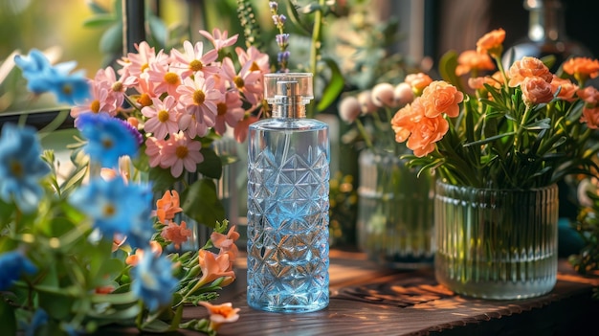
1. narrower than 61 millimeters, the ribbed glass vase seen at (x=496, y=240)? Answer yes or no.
No.
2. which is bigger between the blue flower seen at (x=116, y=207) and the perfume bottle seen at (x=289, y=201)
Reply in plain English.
It's the perfume bottle.
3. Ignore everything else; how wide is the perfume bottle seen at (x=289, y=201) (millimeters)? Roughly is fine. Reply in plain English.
52 millimeters, roughly.
